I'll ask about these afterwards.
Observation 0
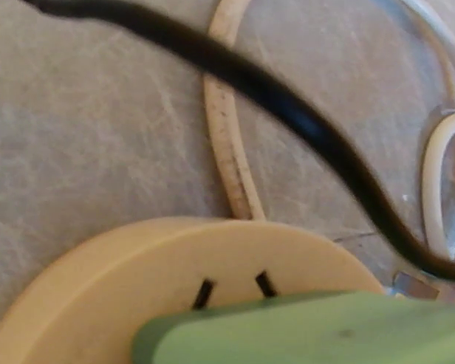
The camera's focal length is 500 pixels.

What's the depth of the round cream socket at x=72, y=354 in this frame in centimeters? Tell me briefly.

It's about 7.0cm away.

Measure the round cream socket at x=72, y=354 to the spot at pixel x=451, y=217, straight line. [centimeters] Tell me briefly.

About 16.2cm, straight-line.

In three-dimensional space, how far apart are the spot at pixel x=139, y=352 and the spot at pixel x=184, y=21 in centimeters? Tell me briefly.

My estimate is 8.5cm.

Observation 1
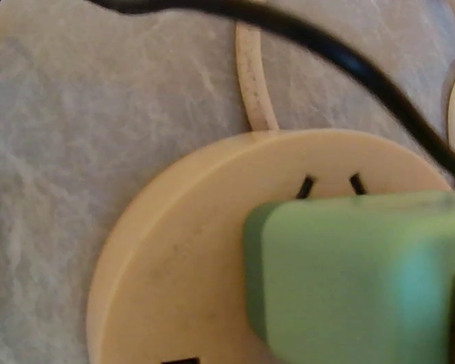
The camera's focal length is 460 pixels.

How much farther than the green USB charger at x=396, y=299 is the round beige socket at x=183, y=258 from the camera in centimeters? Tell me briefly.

Approximately 3.7cm.

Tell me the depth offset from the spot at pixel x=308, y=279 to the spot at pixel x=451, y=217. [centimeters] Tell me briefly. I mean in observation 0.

9.4cm farther.

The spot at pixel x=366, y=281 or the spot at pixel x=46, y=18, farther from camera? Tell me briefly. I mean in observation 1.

I'd go with the spot at pixel x=46, y=18.

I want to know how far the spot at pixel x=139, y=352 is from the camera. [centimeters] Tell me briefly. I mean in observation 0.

Around 7.2cm.

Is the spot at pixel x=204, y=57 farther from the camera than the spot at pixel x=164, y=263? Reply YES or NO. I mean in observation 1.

YES

